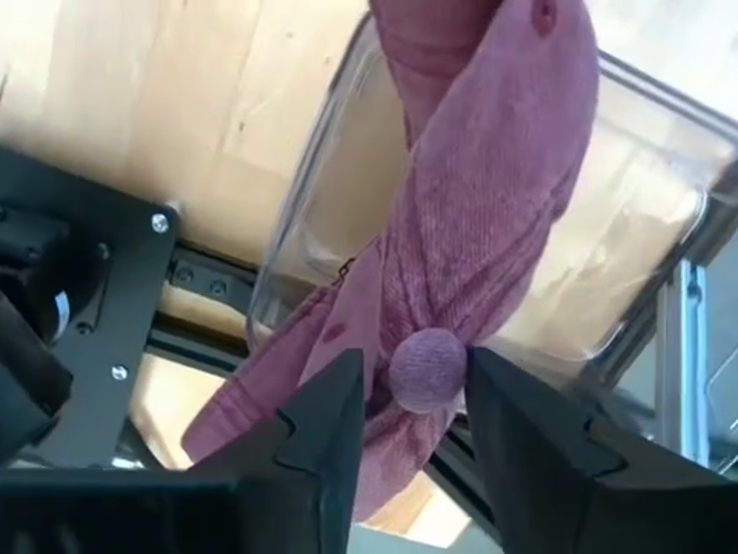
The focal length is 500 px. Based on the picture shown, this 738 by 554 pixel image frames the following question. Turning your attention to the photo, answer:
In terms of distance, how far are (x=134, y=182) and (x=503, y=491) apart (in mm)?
269

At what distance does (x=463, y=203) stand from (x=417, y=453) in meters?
0.056

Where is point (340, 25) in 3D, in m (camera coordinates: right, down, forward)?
(-0.015, -0.130, 0.257)

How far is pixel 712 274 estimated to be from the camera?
1.080 ft

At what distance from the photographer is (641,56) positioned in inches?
11.01

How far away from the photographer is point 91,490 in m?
0.033

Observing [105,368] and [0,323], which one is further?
[105,368]

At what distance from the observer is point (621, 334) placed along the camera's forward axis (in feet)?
1.146

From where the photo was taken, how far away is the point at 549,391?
82 mm

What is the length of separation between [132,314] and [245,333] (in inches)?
2.62

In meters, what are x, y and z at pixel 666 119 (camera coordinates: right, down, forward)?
(0.175, -0.093, 0.296)

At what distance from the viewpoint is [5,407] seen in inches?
6.55

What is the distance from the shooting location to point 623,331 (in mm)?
348

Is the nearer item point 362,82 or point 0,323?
point 0,323

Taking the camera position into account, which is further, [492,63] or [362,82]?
[362,82]

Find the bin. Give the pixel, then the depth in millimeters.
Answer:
(657, 200), 317 millimeters

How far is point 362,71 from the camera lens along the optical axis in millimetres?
263

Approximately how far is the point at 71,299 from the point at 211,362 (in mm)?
88
